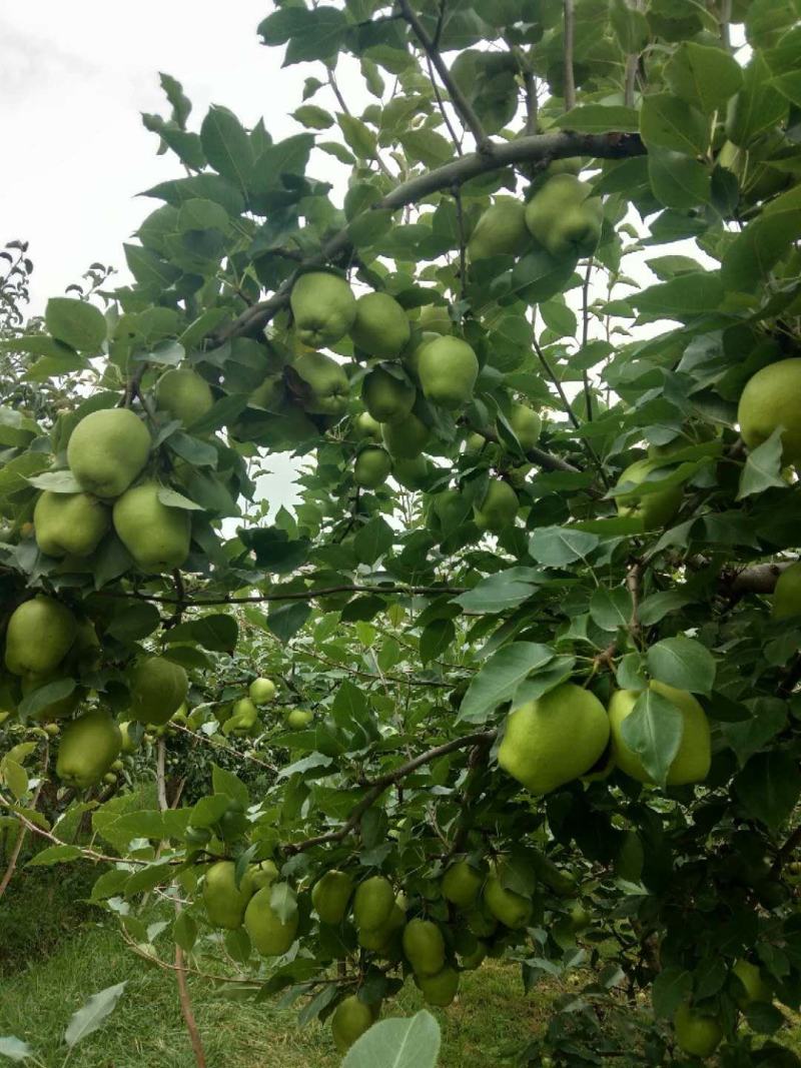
Q1. Would the thick branch @ (444,181) be more than 20 inches from the camera in this shot? Answer in JSON.
A1. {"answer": true}

Q2. point (563,248) or the green leaf @ (654,733) nearer to camera
Answer in JSON.
A2. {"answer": "green leaf @ (654,733)"}

Q3. What's the distance to the green pear @ (555,738) from the camera position in inches? Answer in JSON.
A3. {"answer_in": 30.8}

Q4. distance camera point (104,536)
Report lengths in inches. Answer in JSON.
A4. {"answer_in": 37.7}

